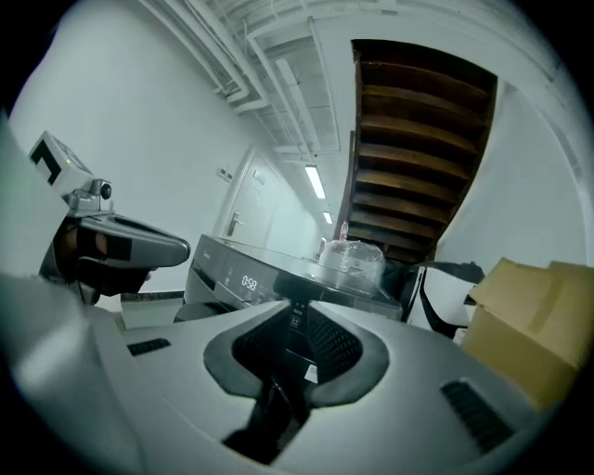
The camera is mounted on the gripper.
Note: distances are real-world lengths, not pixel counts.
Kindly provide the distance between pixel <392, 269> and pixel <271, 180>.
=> 2.19 metres.
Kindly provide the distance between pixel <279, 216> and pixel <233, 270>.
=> 2.45 metres.
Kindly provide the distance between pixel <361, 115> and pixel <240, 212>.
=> 1.74 metres.
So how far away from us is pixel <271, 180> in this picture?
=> 2.21 metres.
